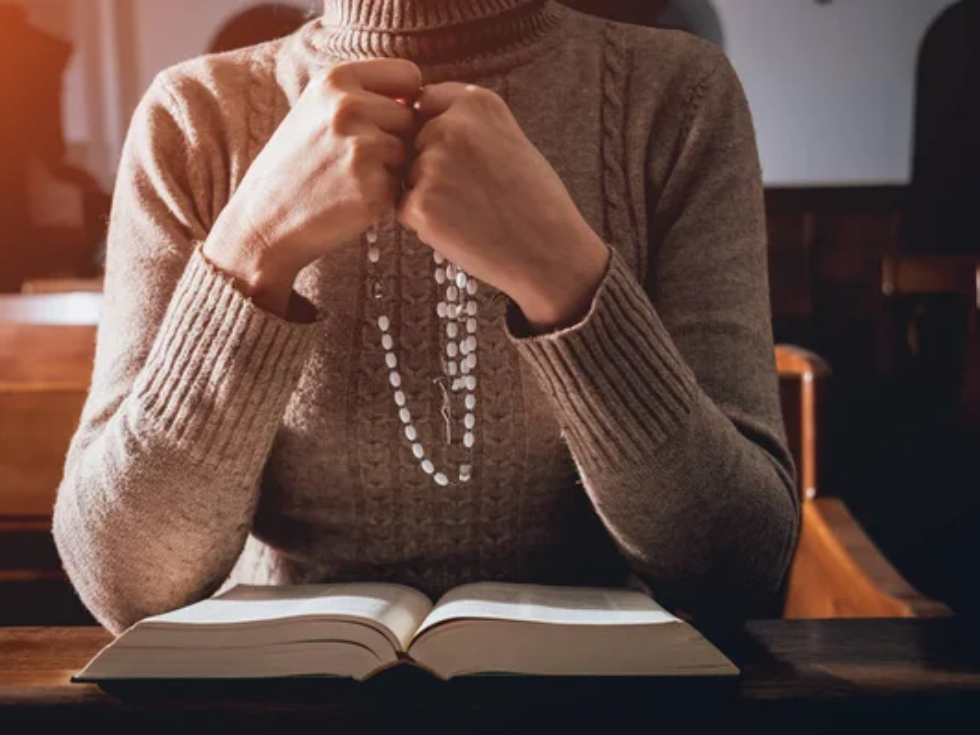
What is the Euclidean distance between the open book at (412,634) and the point at (456,349) (cm)?
A straight line from the open book at (412,634) to the point at (456,349) would be 24.2 cm long.
How far away from the viewer does the open book sit (cm)?
From the lens, the open book is about 79.9 cm away.
What is the direct line distance between the point at (753,364) and the point at (427,364) (cm)?
The segment joining the point at (753,364) and the point at (427,364) has a length of 19.7 cm.
